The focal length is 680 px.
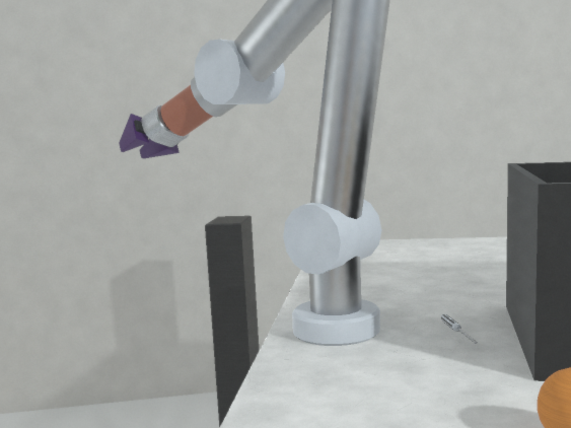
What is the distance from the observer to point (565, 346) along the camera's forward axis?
0.72 m

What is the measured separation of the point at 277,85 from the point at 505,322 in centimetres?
49.0

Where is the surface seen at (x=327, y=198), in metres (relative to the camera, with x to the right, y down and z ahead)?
(0.054, -0.020, 0.882)

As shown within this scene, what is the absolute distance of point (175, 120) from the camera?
108.4 centimetres

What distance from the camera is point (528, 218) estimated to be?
2.539 feet

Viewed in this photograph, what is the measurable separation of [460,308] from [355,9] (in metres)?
0.48

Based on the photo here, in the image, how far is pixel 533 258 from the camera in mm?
735

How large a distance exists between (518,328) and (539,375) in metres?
0.14

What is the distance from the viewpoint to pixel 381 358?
2.733 ft

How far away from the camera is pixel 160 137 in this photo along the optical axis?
110.7 cm

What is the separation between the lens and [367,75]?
84.3 cm

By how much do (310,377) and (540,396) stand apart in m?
0.28

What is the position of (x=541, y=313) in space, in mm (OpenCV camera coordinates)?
(279, 109, 723)

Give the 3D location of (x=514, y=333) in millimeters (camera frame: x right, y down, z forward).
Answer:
(311, 161, 899)

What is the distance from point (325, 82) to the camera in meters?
0.87

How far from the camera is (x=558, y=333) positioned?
722 mm
